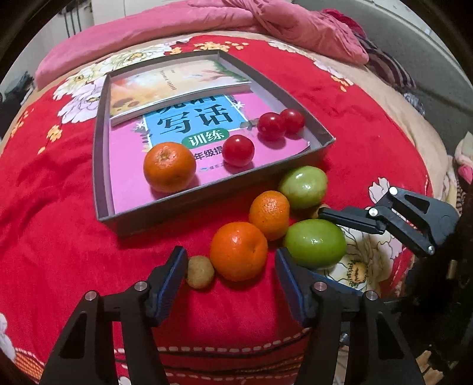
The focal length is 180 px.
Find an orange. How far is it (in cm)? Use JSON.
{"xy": [239, 246], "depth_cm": 11.2}
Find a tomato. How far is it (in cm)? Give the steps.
Location: (239, 149)
Edge pixels: (222, 145), (253, 155)
Apparent size = √((253 - 222)² + (155 - 145)²) = 33 px
True size ≈ 2.8 cm
Distance from the camera = focal length × true size / apparent size = 180 × 2.8 / 33 = 15.3 cm
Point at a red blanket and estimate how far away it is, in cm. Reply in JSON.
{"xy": [235, 332], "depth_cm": 11.1}
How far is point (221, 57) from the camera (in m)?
0.274
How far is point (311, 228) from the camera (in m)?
0.131
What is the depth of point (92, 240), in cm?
11.9
